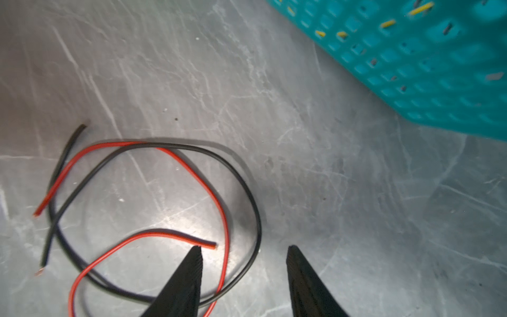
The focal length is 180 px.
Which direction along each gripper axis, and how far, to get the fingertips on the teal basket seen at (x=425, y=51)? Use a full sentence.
I can touch the teal basket with my fingertips by moving 6.7 centimeters to the right, 9.1 centimeters up and 1.5 centimeters forward.
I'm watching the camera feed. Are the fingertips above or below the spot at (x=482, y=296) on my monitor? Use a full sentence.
The fingertips appear above the spot at (x=482, y=296) in the shot.
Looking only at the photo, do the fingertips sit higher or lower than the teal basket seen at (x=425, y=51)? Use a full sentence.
In the photo, the fingertips appear lower than the teal basket seen at (x=425, y=51).
